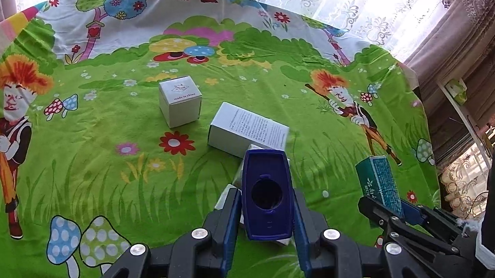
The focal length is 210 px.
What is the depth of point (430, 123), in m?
1.292
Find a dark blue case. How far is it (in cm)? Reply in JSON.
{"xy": [268, 192], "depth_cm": 11.1}
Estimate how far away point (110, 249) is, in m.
0.132
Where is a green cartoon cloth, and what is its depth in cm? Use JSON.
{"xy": [93, 176], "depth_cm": 16.3}
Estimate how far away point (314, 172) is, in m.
0.265
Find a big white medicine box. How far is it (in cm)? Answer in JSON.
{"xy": [179, 94], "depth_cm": 21.3}
